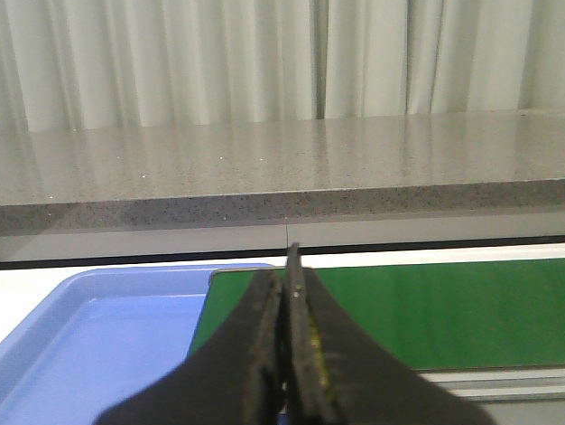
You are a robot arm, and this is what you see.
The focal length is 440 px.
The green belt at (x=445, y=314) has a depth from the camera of 36 centimeters.
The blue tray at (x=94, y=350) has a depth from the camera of 45 centimeters.
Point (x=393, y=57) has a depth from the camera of 104 centimeters.
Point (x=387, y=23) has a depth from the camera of 100 centimeters.
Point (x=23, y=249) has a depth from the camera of 63 centimeters.
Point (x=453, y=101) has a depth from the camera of 109 centimeters.
